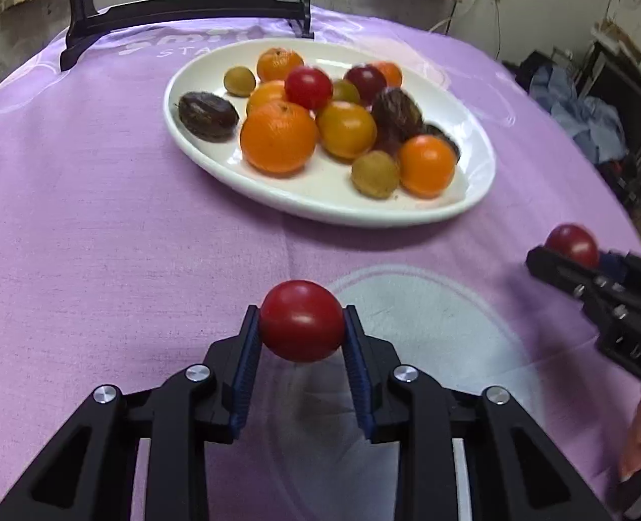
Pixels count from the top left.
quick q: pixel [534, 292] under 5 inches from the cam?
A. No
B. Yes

A

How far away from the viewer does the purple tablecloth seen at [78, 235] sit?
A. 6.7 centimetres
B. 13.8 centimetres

B

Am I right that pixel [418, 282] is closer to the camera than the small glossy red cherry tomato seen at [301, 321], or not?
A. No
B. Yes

A

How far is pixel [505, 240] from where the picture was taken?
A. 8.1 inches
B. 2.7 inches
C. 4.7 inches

A

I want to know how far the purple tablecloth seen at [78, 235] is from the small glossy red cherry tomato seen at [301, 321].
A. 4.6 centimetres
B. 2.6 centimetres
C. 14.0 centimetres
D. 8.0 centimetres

C

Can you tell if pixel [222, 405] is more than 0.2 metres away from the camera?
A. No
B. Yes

A

